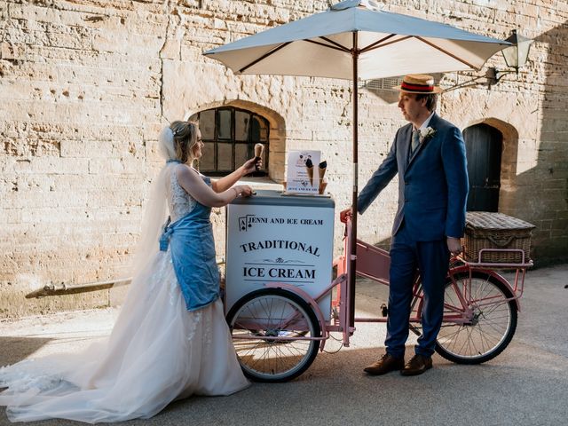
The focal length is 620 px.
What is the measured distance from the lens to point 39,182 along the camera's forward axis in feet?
19.2

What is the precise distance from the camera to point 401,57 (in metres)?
4.93

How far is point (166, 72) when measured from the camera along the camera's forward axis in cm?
633

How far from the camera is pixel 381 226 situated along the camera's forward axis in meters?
7.99

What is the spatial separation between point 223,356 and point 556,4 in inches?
316

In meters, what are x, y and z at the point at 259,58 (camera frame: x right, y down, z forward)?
(-0.18, -1.17, 4.70)

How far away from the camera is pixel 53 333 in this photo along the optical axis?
5.39 m

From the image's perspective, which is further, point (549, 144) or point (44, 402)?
point (549, 144)

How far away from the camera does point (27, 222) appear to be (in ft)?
19.1

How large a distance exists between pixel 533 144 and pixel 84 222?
6.64m

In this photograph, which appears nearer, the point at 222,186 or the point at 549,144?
the point at 222,186

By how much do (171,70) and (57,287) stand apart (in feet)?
7.98

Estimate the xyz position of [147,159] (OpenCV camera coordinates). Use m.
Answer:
(-1.39, -0.55, 6.33)

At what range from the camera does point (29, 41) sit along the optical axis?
5688 millimetres

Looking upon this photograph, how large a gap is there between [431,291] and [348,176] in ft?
10.9

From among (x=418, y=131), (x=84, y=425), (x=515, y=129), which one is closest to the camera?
(x=84, y=425)

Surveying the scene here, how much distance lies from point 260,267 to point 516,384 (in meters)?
1.99

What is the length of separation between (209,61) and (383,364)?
373 centimetres

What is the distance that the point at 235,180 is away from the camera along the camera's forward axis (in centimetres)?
446

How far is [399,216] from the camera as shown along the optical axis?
14.8 ft

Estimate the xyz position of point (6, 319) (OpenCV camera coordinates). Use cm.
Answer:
(-257, 98, 575)

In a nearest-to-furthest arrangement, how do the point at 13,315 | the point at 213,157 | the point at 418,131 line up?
the point at 418,131 → the point at 13,315 → the point at 213,157
